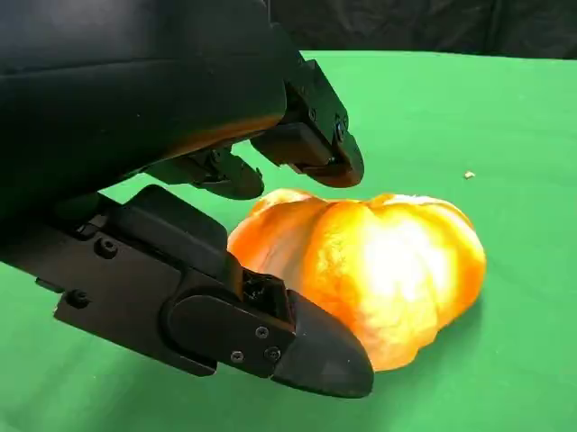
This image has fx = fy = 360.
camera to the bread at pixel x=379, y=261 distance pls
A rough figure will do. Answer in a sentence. In this image, the depth of the bread at pixel x=379, y=261 is roughly 11 cm.
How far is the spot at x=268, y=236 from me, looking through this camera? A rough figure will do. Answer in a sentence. Seen from the camera, the spot at x=268, y=236 lies at a depth of 14 cm.
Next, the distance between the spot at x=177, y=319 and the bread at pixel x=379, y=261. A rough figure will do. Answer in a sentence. Going straight from the spot at x=177, y=319 to the bread at pixel x=379, y=261 covers 6 cm.
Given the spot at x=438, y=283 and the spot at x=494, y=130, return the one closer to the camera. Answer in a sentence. Weighing the spot at x=438, y=283 against the spot at x=494, y=130 for camera distance, the nearer is the spot at x=438, y=283.
